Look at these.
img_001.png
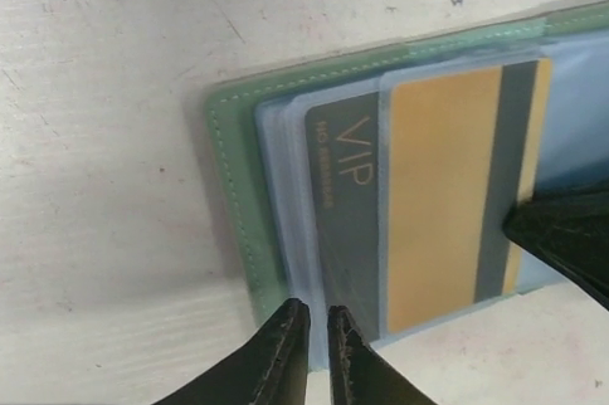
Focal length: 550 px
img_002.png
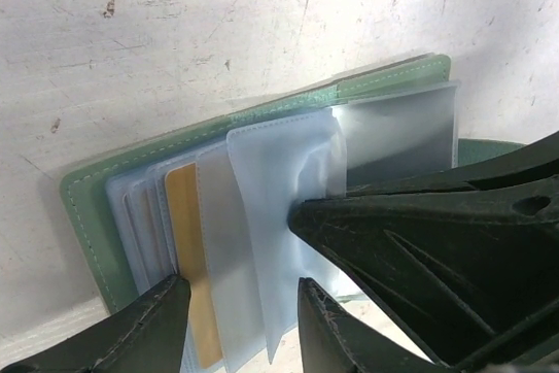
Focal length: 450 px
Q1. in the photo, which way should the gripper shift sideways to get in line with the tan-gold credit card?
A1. Left.

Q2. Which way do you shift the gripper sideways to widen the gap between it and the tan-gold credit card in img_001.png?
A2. Left.

